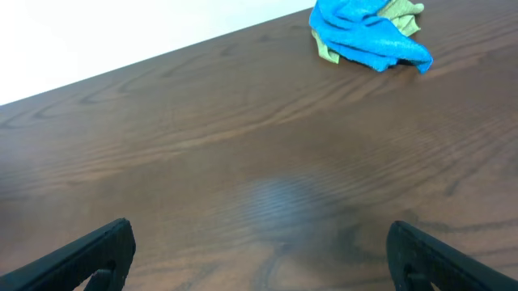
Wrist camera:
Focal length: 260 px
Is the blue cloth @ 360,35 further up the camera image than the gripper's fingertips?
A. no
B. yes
B. yes
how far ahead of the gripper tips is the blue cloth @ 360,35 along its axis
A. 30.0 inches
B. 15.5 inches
B. 15.5 inches
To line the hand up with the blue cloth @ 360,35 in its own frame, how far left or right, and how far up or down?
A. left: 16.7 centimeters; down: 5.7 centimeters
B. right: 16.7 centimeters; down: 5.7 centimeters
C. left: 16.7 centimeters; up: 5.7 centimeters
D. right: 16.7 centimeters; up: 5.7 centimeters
D. right: 16.7 centimeters; up: 5.7 centimeters
